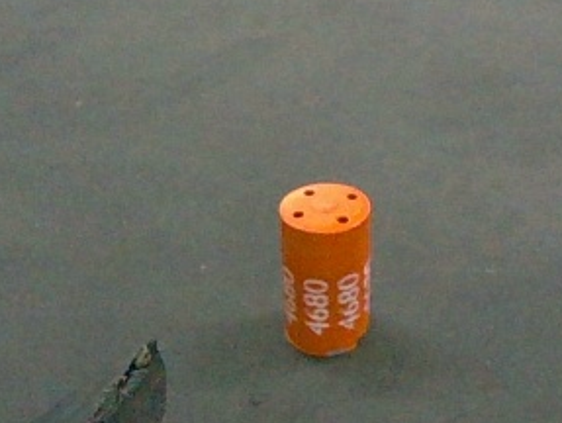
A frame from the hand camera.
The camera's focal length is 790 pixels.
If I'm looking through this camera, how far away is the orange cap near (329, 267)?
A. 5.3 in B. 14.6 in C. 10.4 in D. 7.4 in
B.
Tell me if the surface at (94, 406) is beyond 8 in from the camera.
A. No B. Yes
A.
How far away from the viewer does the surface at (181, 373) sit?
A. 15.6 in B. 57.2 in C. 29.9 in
A.
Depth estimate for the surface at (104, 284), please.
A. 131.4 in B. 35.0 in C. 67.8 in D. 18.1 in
D.
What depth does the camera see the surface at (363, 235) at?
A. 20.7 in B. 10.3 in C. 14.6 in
C.
